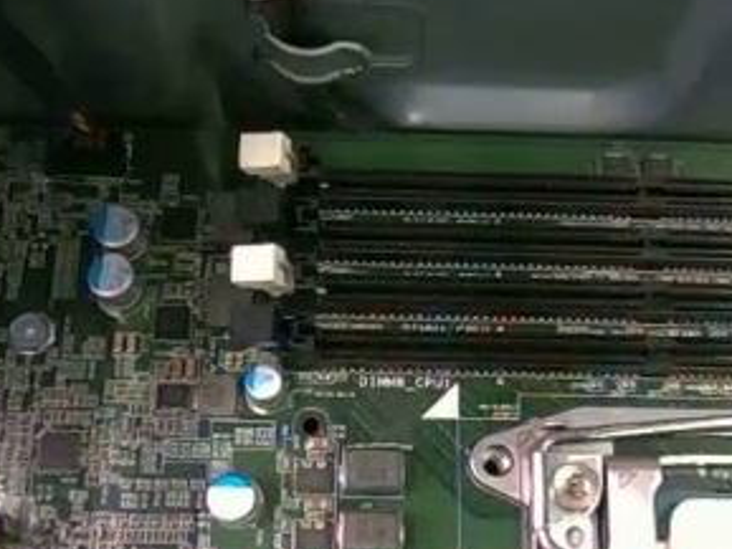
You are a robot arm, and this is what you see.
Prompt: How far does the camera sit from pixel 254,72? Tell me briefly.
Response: The camera sees pixel 254,72 at a depth of 18.0 centimetres.

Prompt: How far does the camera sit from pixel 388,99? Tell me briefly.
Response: The camera sees pixel 388,99 at a depth of 19.1 centimetres.

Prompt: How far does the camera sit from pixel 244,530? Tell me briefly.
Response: The camera sees pixel 244,530 at a depth of 17.0 centimetres.

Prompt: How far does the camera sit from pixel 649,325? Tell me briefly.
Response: The camera sees pixel 649,325 at a depth of 18.1 centimetres.

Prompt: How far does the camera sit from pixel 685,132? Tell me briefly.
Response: The camera sees pixel 685,132 at a depth of 19.5 centimetres.

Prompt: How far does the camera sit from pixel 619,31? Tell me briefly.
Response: The camera sees pixel 619,31 at a depth of 16.9 centimetres.

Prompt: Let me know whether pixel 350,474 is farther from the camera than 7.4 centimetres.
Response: yes

